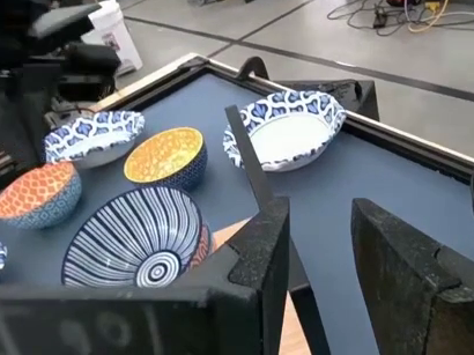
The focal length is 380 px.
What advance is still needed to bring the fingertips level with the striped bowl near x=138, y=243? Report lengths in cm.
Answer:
Estimated 20.0 cm.
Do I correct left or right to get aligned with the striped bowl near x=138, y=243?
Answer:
It's left for the striped bowl near x=138, y=243.
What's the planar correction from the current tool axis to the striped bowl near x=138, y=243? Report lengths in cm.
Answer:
Go 15.0 cm to the left and 15.0 cm down.
